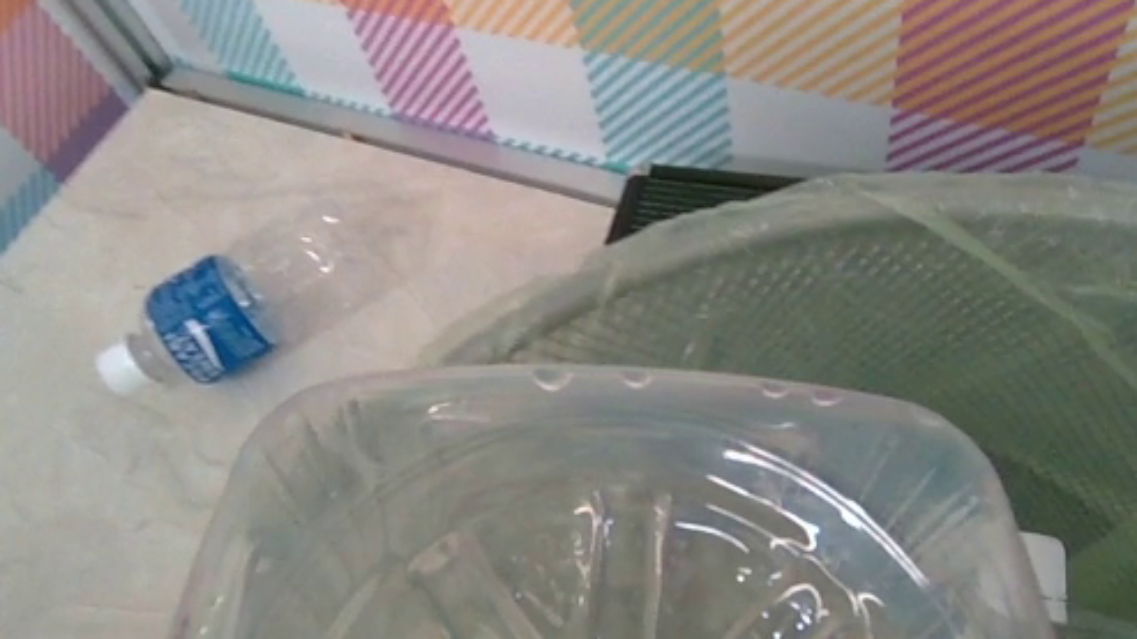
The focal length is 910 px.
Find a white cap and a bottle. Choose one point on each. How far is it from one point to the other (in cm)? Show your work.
White cap: at (118, 367), depth ≈ 50.7 cm
Bottle: at (261, 296), depth ≈ 52.8 cm
Offset in the image plane ≈ 8.5 cm
Depth offset = 52.8 - 50.7 = 2.1 cm
Distance = √(offset in the image plane² + depth offset²) = √(8.5² + 2.1²) = 8.8 cm
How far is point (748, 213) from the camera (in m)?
0.17
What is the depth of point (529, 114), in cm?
58.2
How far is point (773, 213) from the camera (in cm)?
16.9
